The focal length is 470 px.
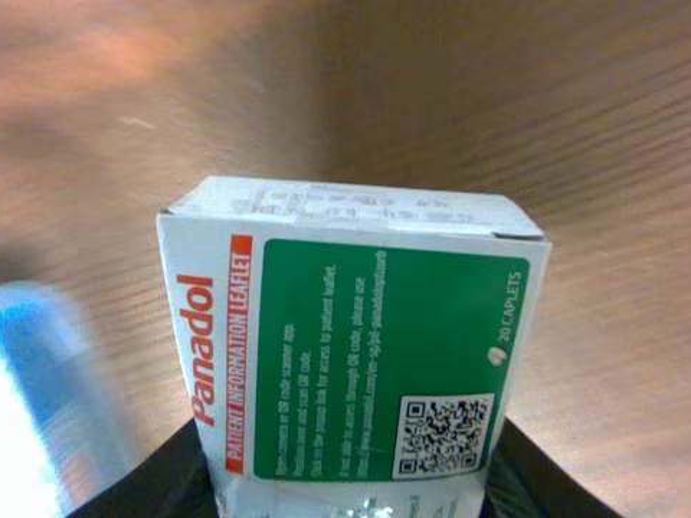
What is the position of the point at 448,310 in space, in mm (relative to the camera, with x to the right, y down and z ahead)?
(13, 7, 61)

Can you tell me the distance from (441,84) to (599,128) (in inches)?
1.84

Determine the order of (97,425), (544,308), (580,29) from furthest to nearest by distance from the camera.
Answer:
(97,425) → (544,308) → (580,29)

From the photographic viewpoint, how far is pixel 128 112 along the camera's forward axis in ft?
0.458

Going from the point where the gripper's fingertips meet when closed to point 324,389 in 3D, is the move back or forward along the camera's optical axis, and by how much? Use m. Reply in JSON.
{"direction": "back", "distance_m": 0.030}

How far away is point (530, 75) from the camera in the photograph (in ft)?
0.421

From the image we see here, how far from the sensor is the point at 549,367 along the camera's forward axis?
0.500 ft

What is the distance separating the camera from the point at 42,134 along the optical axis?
0.143m

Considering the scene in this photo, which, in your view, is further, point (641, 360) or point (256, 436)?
point (641, 360)

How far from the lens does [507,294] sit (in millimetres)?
60

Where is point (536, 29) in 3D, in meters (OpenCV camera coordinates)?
(0.052, -0.062, 0.125)

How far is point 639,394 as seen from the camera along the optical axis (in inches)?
6.01

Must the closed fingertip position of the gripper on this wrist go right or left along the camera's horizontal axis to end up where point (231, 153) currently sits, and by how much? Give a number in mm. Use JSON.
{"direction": "left", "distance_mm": 35}

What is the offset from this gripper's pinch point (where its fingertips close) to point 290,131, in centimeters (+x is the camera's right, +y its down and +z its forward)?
(-1.7, -7.2, 4.3)

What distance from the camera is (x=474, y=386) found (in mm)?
65

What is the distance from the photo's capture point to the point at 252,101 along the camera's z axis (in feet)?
0.446

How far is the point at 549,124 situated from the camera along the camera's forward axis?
0.131 m

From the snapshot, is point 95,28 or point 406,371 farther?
point 95,28

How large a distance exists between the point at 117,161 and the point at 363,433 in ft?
0.392

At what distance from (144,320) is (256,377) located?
110 mm

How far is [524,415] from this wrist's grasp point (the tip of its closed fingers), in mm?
89

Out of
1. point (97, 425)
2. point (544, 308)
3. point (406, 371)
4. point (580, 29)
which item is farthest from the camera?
point (97, 425)

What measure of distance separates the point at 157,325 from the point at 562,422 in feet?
0.464

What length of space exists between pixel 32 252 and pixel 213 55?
0.090 m

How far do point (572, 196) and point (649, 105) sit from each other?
0.031 meters

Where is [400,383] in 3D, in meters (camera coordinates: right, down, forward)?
(0.008, 0.017, 0.064)
